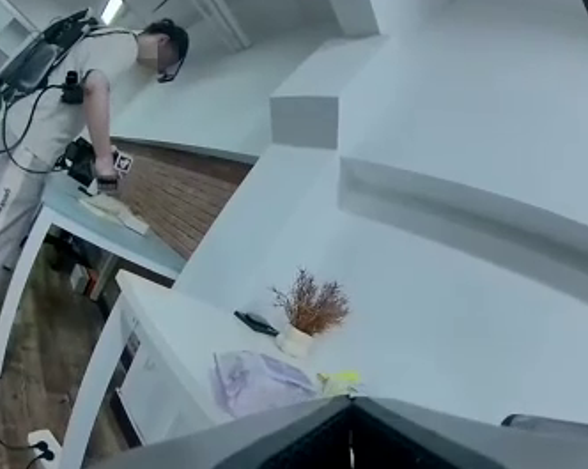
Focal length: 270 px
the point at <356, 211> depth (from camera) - 1.06 m.
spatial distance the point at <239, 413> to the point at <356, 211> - 0.89 m.
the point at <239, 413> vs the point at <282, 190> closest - The point at <239, 413>.
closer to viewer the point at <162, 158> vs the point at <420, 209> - The point at <420, 209>.
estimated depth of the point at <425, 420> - 0.07 m.
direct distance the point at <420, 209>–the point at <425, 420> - 0.96 m.
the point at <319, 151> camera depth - 1.07 m.
